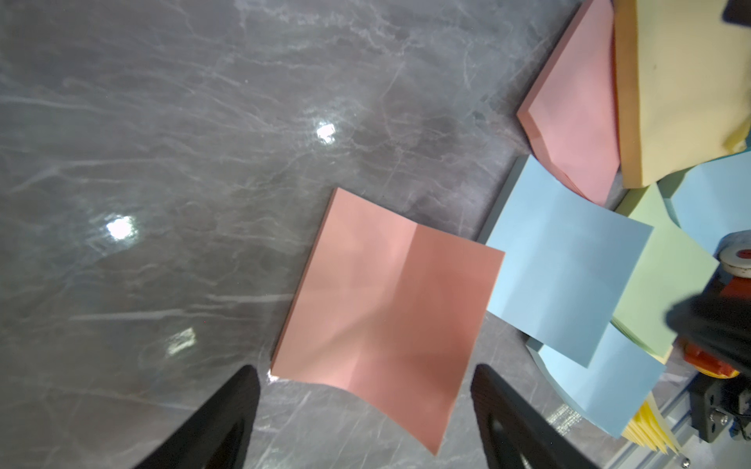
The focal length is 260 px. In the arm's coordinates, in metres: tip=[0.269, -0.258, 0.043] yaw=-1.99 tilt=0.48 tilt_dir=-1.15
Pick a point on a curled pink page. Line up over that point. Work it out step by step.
Curled pink page: at (384, 319)
Spot straight below the gripper: (350, 345)
Error right in the picture ≈ 0.015 m
Error up in the picture ≈ 0.010 m
Picture right, in the arm's axes = (cos(yaw), sin(yaw)) = (cos(-1.99), sin(-1.99)) = (-0.407, -0.913)
Picture up, in the arm's axes = (-sin(yaw), cos(yaw)) = (0.913, -0.407)
Move = error right × picture right + error up × picture up = 0.015 × (-0.407, -0.913) + 0.010 × (0.913, -0.407) = (0.003, -0.018) m
Target = tip + move = (0.269, -0.258) + (0.003, -0.018) = (0.272, -0.276) m
Length of the move = √(0.003² + (-0.018)²) = 0.018 m
Lined up before moving (within 0.02 m)? 0.018 < 0.02, so yes
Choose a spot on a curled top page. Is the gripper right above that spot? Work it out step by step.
Curled top page: at (572, 246)
Spot straight below the gripper: (350, 345)
Error right in the picture ≈ 0.123 m
Error up in the picture ≈ 0.036 m
Picture right, in the arm's axes = (cos(yaw), sin(yaw)) = (cos(-1.99), sin(-1.99)) = (-0.407, -0.913)
Picture up, in the arm's axes = (-sin(yaw), cos(yaw)) = (0.913, -0.407)
Move = error right × picture right + error up × picture up = 0.123 × (-0.407, -0.913) + 0.036 × (0.913, -0.407) = (-0.017, -0.127) m
Target = tip + move = (0.269, -0.258) + (-0.017, -0.127) = (0.252, -0.385) m
Length of the move = √((-0.017)² + (-0.127)²) = 0.128 m
Lined up (within 0.02 m)? 0.128 ≥ 0.02, so no
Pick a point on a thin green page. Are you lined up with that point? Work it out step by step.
Thin green page: at (674, 269)
Spot straight below the gripper: (350, 345)
Error right in the picture ≈ 0.221 m
Error up in the picture ≈ 0.016 m
Picture right, in the arm's axes = (cos(yaw), sin(yaw)) = (cos(-1.99), sin(-1.99)) = (-0.407, -0.913)
Picture up, in the arm's axes = (-sin(yaw), cos(yaw)) = (0.913, -0.407)
Move = error right × picture right + error up × picture up = 0.221 × (-0.407, -0.913) + 0.016 × (0.913, -0.407) = (-0.075, -0.208) m
Target = tip + move = (0.269, -0.258) + (-0.075, -0.208) = (0.194, -0.466) m
Length of the move = √((-0.075)² + (-0.208)²) = 0.221 m
Lined up (within 0.02 m)? 0.221 ≥ 0.02, so no
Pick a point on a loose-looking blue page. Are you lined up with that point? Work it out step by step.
Loose-looking blue page: at (606, 389)
Spot straight below the gripper: (350, 345)
Error right in the picture ≈ 0.162 m
Error up in the picture ≈ -0.051 m
Picture right, in the arm's axes = (cos(yaw), sin(yaw)) = (cos(-1.99), sin(-1.99)) = (-0.407, -0.913)
Picture up, in the arm's axes = (-sin(yaw), cos(yaw)) = (0.913, -0.407)
Move = error right × picture right + error up × picture up = 0.162 × (-0.407, -0.913) + (-0.051) × (0.913, -0.407) = (-0.112, -0.127) m
Target = tip + move = (0.269, -0.258) + (-0.112, -0.127) = (0.157, -0.385) m
Length of the move = √((-0.112)² + (-0.127)²) = 0.169 m
Lined up (within 0.02 m)? 0.169 ≥ 0.02, so no
